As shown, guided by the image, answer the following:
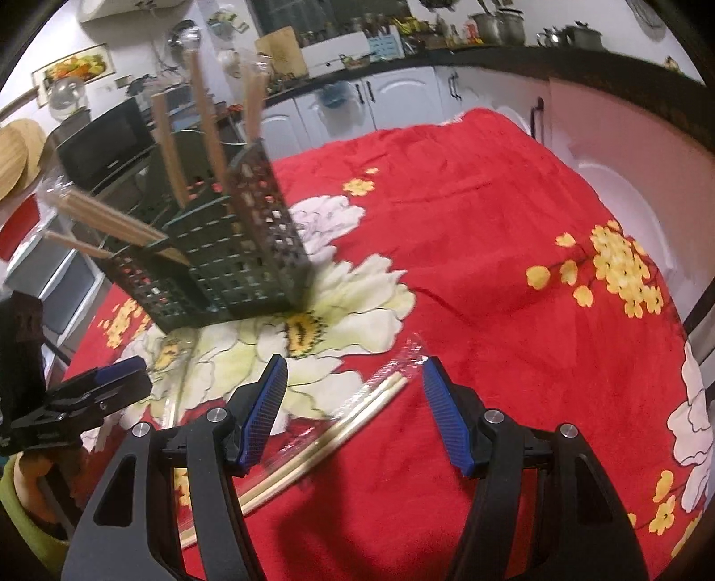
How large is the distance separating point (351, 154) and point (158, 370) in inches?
16.21

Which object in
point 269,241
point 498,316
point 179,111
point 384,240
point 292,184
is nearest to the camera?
point 498,316

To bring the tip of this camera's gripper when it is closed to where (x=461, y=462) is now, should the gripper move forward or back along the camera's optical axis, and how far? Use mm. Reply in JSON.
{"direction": "back", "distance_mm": 63}

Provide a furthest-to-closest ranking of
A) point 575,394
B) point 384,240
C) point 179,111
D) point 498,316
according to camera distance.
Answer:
point 179,111 → point 384,240 → point 498,316 → point 575,394

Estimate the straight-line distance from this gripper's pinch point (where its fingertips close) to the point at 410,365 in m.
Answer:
0.037

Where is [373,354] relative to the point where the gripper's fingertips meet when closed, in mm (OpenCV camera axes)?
(10, 0, 32)

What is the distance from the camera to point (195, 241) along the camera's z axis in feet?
0.536

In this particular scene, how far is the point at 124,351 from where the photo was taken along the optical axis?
241 millimetres

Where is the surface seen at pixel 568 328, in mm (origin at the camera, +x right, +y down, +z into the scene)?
(129, 21, 128)

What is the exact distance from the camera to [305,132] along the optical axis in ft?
4.809

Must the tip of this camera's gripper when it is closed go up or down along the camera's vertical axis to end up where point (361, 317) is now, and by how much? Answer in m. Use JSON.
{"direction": "up", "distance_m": 0.021}

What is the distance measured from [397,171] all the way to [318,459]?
1.025ft

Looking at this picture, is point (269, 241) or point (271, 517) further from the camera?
point (269, 241)

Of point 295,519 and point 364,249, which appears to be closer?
point 295,519

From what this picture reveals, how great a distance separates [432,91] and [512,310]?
156.7cm

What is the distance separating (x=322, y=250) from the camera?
253mm

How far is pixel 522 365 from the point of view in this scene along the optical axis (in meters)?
0.127

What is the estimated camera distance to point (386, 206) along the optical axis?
0.877ft

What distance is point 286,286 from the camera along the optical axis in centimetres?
19.6

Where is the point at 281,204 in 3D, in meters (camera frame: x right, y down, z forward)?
(-0.059, -0.071, 0.205)

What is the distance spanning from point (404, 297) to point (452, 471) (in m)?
0.112

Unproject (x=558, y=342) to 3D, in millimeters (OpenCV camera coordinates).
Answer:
(119, 28, 126)

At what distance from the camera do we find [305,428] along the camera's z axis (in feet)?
0.463

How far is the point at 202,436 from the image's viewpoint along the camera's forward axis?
0.063m

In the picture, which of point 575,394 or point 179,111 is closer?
point 575,394

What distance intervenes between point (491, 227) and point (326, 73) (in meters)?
2.123

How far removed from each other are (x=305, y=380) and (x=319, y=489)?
0.069 metres
